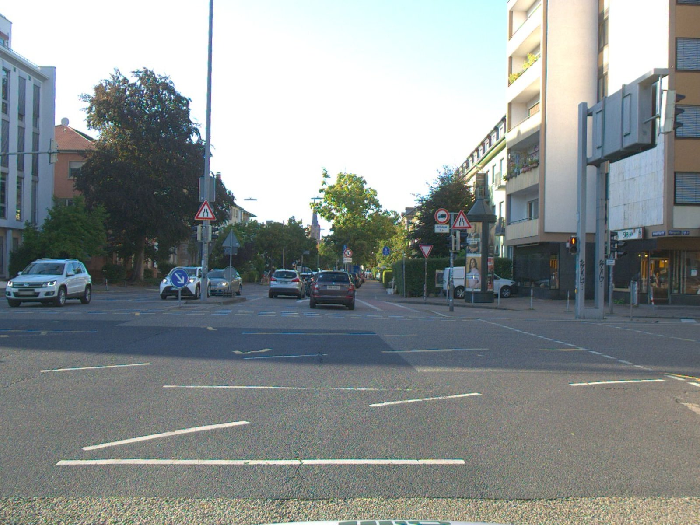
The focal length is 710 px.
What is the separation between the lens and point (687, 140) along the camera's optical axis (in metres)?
30.9

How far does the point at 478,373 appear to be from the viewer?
9493mm

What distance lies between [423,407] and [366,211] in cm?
5898

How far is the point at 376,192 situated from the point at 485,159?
38.6 ft

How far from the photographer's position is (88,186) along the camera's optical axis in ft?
184

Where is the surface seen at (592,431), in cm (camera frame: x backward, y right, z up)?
(-625, 215, -143)

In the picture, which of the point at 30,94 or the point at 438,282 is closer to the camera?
the point at 438,282

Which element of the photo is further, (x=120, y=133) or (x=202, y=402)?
(x=120, y=133)

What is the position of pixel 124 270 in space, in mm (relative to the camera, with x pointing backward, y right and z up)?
(-60695, -19320, -616)

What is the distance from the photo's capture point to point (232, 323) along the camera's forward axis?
18058 millimetres

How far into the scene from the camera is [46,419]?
21.3 feet

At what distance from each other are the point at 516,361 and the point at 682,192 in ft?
78.2

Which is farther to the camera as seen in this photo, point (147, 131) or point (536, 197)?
point (147, 131)

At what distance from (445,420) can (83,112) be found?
5958cm

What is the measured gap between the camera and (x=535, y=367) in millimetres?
10171

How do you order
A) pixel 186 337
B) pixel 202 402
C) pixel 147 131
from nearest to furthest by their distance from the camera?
pixel 202 402 → pixel 186 337 → pixel 147 131

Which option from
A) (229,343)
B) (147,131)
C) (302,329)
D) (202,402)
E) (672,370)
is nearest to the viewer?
(202,402)

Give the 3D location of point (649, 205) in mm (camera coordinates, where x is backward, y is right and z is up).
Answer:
(-32473, 13807, 2491)

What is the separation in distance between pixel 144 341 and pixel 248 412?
6727mm

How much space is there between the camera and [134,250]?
61074 millimetres

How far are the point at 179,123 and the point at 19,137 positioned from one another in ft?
40.7

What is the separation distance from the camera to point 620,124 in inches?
863

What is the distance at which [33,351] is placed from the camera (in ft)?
36.4
